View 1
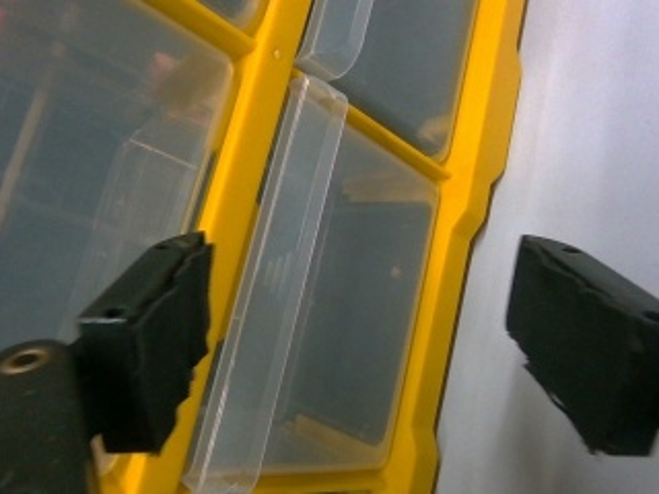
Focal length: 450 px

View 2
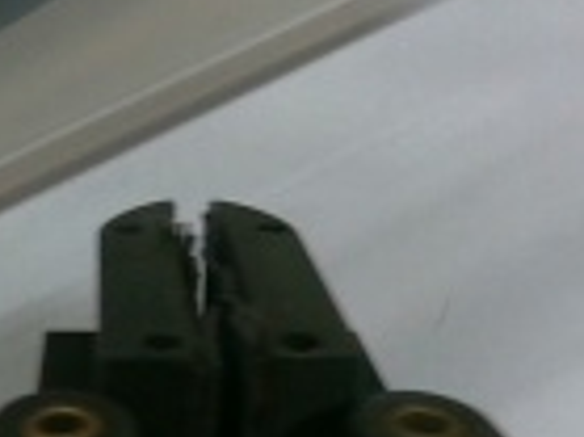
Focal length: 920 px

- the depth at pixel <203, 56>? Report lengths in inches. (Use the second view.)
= 6.2
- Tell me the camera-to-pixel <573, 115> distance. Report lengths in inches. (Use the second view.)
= 6.3
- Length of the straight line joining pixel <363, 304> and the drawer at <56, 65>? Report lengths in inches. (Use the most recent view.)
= 2.6
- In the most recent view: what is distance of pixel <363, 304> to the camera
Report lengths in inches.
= 5.4
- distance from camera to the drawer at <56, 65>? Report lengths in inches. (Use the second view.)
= 6.1
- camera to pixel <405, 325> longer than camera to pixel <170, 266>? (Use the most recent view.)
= Yes
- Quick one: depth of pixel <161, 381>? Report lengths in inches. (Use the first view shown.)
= 2.8
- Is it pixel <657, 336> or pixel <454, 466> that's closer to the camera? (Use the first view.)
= pixel <657, 336>
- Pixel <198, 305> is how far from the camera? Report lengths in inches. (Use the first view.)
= 3.3
